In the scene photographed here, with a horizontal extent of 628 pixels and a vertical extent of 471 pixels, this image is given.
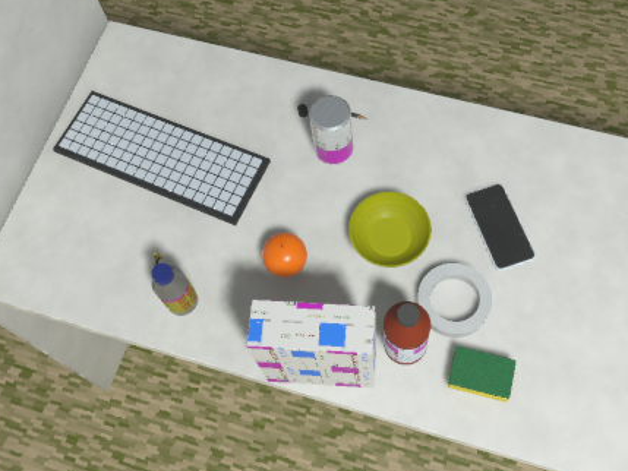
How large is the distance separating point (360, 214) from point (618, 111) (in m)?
1.25

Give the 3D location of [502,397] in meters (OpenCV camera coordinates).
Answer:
(0.270, 0.231, 1.130)

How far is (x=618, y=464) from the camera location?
1.11 m

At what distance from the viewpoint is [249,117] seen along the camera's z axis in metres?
1.38

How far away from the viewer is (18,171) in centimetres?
135.9

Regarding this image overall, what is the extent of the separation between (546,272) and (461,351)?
7.74 inches

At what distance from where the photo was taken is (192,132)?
1358mm

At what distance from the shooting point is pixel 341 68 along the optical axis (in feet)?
7.59

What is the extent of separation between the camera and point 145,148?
4.429ft

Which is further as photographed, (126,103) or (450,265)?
(126,103)

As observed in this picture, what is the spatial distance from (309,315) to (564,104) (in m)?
1.47

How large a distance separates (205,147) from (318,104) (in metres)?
0.23

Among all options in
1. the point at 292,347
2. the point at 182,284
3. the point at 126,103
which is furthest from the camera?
the point at 126,103

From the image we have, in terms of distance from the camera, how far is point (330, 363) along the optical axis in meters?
1.05

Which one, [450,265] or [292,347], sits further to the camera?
[450,265]

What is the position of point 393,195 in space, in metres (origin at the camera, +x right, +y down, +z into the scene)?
(0.127, -0.065, 1.261)

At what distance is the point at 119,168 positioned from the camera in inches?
52.70
